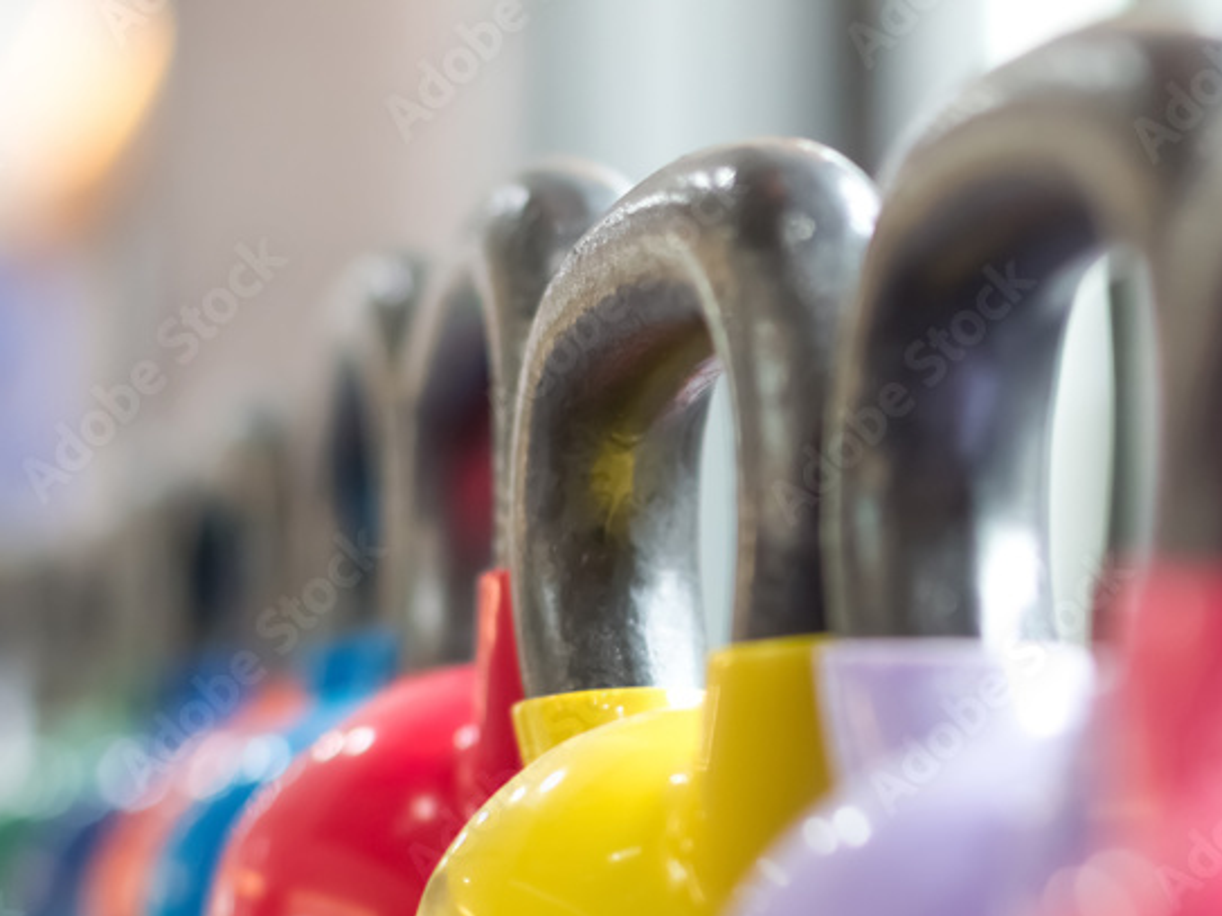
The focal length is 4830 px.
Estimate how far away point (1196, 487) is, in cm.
84.1
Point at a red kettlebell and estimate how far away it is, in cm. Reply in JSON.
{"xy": [383, 806], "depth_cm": 117.5}
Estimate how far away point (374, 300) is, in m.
1.39
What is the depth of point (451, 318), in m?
1.27
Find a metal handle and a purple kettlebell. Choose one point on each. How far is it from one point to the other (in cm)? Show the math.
Metal handle: pixel (647, 415), depth ≈ 111.5 cm
Purple kettlebell: pixel (930, 703), depth ≈ 94.9 cm
Difference in the image plane ≈ 9.0 cm
Depth difference = 111.5 − 94.9 = 16.6 cm
Distance = √(difference in the image plane² + depth difference²) = √(9.0² + 16.6²) = 18.9 cm
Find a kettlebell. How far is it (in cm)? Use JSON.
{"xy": [631, 752], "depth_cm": 106.0}
